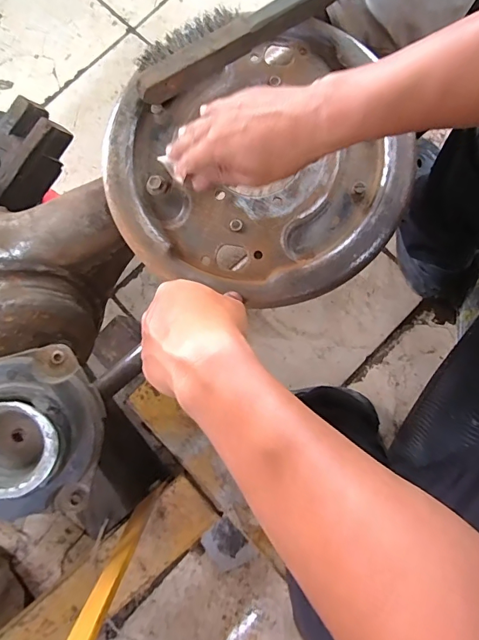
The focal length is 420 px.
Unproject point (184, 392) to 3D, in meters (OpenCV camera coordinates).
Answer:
(-0.031, 0.038, 0.263)

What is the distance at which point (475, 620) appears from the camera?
0.205 meters

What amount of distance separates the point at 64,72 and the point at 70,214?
1.918ft

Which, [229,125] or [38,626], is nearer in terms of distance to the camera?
[229,125]

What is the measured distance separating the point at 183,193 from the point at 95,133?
1.699ft

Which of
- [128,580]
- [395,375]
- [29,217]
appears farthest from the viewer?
[395,375]

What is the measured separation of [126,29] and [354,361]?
2.601 ft

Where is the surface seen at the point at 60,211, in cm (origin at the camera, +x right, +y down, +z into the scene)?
(-17.9, -11.4, 42.4)

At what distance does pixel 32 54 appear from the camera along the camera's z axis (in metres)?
0.815

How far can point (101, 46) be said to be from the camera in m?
0.801

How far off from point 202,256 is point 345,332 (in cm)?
39.4

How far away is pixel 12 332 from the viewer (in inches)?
16.20

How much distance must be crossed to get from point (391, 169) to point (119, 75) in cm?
66.7

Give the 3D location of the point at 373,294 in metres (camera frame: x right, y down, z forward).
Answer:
(0.231, -0.053, 0.714)

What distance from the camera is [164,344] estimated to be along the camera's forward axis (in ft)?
0.932

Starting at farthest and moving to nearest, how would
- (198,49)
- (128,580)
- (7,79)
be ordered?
(7,79) → (128,580) → (198,49)

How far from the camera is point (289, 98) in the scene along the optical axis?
29.3 cm

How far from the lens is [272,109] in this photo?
0.292m

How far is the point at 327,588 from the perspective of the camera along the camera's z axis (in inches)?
8.75

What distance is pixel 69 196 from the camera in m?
0.429

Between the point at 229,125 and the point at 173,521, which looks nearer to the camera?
the point at 229,125

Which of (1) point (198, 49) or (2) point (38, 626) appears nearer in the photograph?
(1) point (198, 49)

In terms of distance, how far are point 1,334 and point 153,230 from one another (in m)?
0.165
